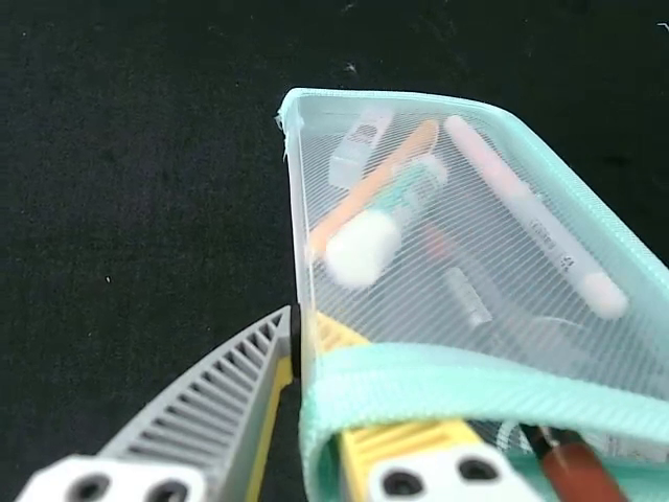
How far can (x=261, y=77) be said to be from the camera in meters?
0.316

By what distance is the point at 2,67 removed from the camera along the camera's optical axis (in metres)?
0.339

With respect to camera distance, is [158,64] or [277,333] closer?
[277,333]

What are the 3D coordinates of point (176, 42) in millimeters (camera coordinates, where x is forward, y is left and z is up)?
(333, 111, 146)

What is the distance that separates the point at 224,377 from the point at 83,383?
196 mm

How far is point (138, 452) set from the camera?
80mm

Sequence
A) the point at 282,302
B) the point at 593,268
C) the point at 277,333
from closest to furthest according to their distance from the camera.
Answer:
the point at 277,333 → the point at 593,268 → the point at 282,302

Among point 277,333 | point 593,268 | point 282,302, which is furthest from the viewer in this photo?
point 282,302

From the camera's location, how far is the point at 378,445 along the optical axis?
81mm

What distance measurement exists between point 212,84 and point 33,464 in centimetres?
24.6

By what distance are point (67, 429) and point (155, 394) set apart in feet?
0.160

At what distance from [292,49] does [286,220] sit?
0.126 meters

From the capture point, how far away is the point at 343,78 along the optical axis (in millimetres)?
311

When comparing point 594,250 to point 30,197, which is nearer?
point 594,250

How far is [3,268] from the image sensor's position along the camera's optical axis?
11.16 inches

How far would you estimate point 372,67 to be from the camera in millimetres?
313

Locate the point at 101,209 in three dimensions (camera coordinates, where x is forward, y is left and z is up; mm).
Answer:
(292, 143, 26)

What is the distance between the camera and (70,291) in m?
0.275

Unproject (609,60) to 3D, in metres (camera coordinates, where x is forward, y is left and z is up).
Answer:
(0.302, -0.176, 0.122)

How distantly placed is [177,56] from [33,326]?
197 millimetres

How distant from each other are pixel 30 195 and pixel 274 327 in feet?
0.833

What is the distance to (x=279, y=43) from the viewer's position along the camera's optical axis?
325 mm

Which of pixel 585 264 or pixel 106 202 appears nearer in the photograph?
pixel 585 264
